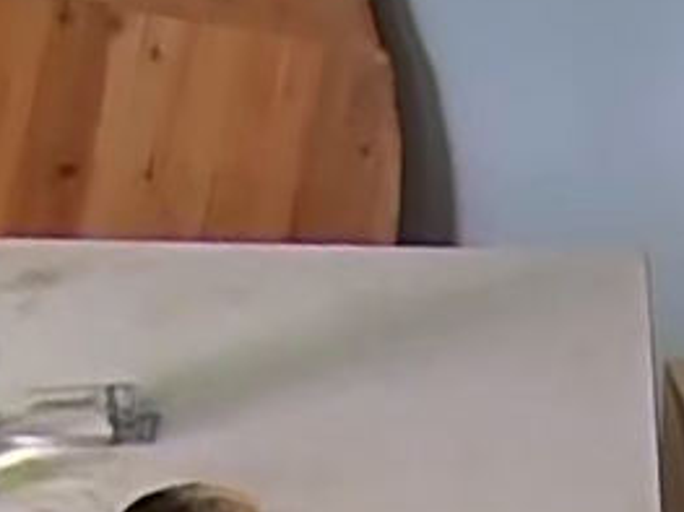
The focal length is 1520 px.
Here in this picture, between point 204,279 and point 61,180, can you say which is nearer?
point 204,279

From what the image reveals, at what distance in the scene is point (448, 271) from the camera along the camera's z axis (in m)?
0.838

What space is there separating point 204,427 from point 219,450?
0.025 m

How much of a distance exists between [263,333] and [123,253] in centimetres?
13.0

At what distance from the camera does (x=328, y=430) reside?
0.712 m

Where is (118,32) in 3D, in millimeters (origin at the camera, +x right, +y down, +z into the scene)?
(-229, -229, 1544)

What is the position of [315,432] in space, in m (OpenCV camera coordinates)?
(-0.012, 0.082, 0.713)

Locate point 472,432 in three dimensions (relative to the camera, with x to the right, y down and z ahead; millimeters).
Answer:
(58, 79, 691)

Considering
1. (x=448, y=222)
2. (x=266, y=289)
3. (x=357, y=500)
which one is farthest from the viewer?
(x=448, y=222)

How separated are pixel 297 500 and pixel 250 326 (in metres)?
0.190

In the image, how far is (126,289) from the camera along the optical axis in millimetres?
863

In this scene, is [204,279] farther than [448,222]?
No

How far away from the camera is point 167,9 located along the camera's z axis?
149.8 centimetres

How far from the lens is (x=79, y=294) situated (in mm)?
872

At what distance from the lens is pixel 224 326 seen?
0.826 meters

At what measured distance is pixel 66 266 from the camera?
89.3 cm

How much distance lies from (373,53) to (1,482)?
2.976 feet

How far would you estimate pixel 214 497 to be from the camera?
659 millimetres

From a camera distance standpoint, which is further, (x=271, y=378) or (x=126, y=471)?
(x=271, y=378)

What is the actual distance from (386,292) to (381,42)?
70.8 centimetres

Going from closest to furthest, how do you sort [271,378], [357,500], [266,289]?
[357,500]
[271,378]
[266,289]

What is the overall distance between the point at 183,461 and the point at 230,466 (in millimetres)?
21

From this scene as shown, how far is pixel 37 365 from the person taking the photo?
2.669 ft
